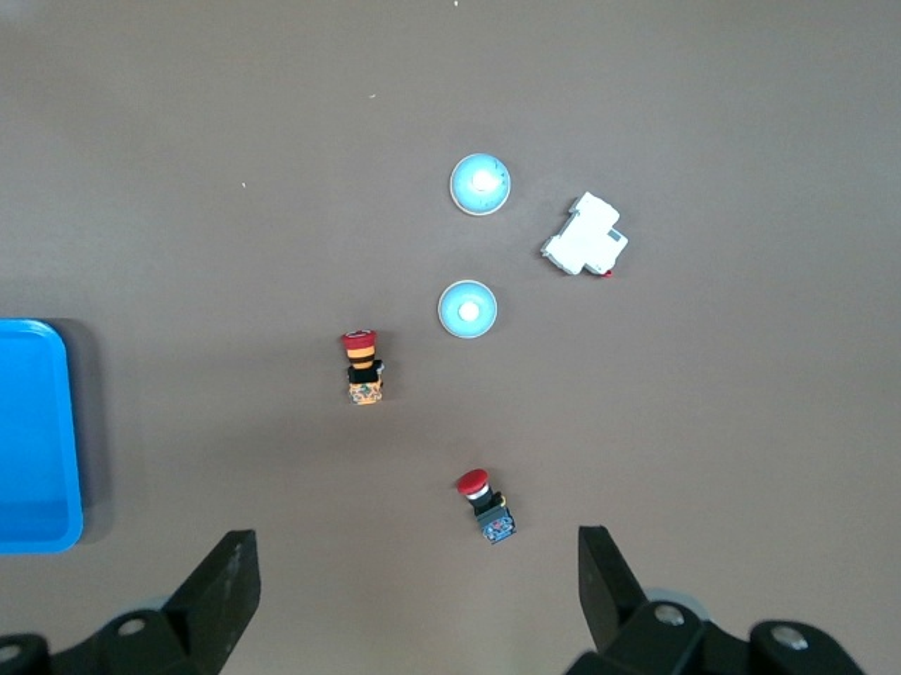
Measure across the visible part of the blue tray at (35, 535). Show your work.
Real size ≈ 26.1 cm
Edges: (42, 321), (42, 553)
Size in the image = 553 − 321 = 232 px
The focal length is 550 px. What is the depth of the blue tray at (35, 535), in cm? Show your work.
Depth = focal length × real size / size in the image = 550 × 26.1 / 232 = 61.9 cm
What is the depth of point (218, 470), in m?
0.625
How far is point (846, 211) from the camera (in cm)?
59.3
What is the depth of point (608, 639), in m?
0.119
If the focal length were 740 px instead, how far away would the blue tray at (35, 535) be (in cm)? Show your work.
Depth = focal length × real size / size in the image = 740 × 26.1 / 232 = 83.2 cm
